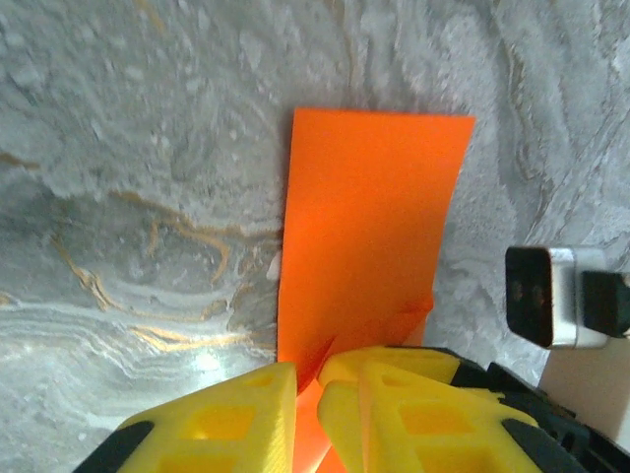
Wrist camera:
lens-to-spot at 69,268 distance (metres): 0.105
spatial distance the spot at 487,51 to the spot at 506,16 (metres): 0.019
the spot at 487,51 depth from viewpoint (metres): 0.178
the spot at 437,301 depth beyond the spot at 187,349 (metres): 0.086
